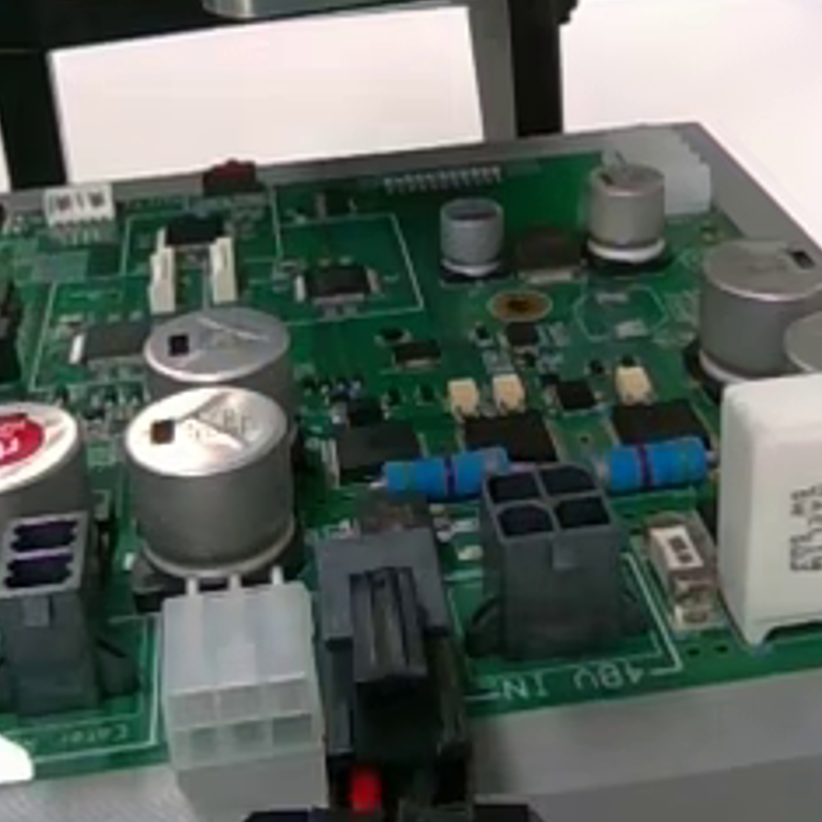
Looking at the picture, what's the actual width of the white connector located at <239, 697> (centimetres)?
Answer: 1.4 centimetres
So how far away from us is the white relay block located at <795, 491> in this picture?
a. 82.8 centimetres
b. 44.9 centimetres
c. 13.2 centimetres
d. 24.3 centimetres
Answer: c
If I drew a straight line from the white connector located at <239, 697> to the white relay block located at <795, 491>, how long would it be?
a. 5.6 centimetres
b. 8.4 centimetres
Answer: a
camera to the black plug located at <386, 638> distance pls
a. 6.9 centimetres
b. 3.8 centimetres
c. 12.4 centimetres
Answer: c
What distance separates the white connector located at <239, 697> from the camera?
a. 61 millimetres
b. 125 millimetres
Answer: b
